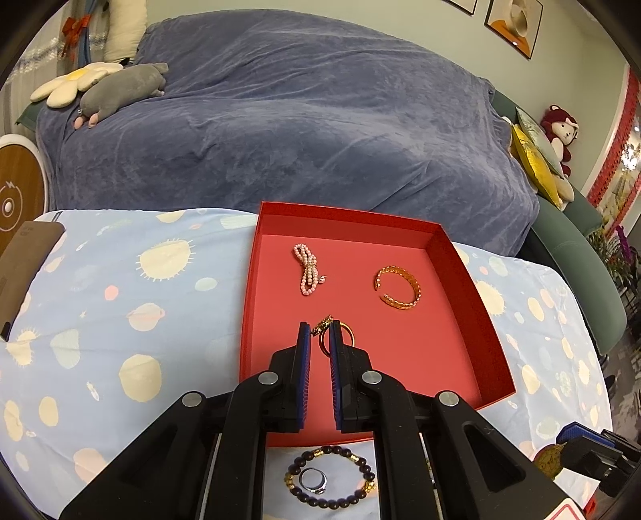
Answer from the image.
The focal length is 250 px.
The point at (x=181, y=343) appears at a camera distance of 19 cm.
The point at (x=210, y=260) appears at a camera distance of 26 cm.
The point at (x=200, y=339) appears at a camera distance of 20 cm.
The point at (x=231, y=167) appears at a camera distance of 65 cm.
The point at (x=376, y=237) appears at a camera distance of 32 cm.
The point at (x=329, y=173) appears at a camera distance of 69 cm.
